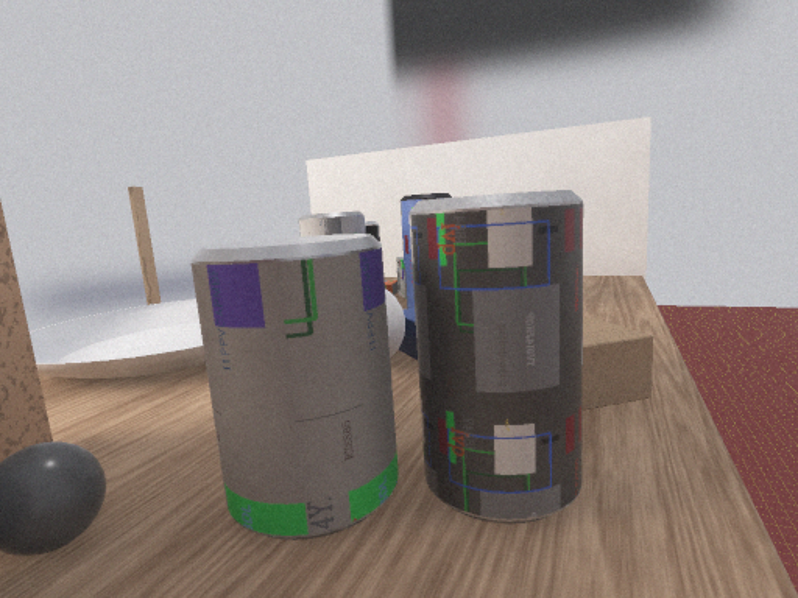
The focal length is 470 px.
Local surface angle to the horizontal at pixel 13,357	90°
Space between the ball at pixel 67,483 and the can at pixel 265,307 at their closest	1.8 in
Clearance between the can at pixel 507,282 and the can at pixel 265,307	0.5 in
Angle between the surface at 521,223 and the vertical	0°
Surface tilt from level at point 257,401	90°
